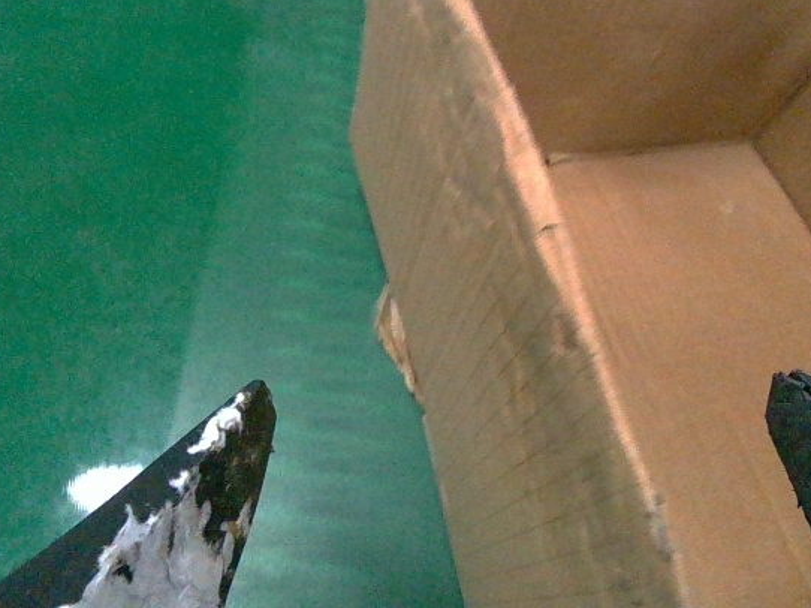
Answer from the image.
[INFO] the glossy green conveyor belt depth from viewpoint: 34 centimetres.
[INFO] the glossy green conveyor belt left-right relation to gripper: Left.
